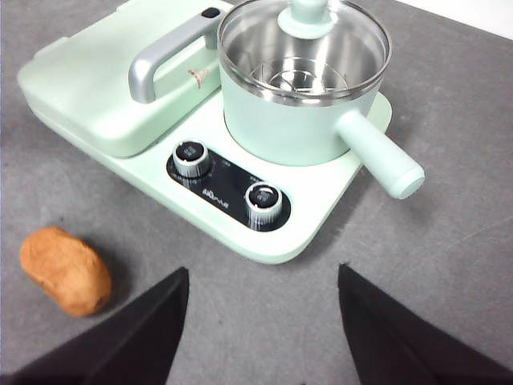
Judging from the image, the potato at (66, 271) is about 91 millimetres long.
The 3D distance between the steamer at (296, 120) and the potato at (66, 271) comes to 231 millimetres.
